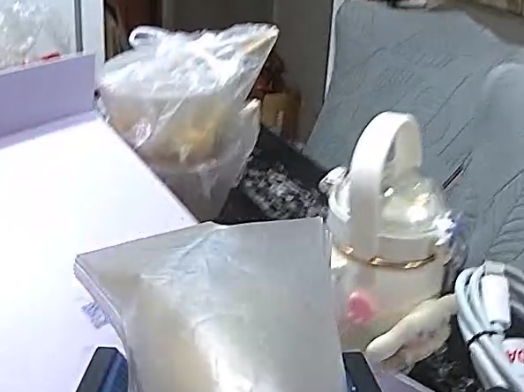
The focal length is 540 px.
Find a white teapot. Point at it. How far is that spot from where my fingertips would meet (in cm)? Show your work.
Where the fingertips would meet: pixel (222, 363), depth ≈ 13.1 cm
White teapot: pixel (390, 219), depth ≈ 31.9 cm
Forward = object depth − fingertip depth = 31.9 − 13.1 = 18.8 cm
Right of the fingertips ≈ 10.2 cm
Down from the fingertips ≈ -3.6 cm
Distance = √(forward² + right² + down²) = √(18.8² + 10.2² + (-3.6)²) = 21.7 cm
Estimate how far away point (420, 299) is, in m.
0.333
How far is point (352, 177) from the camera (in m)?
0.307
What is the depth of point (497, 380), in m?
0.118
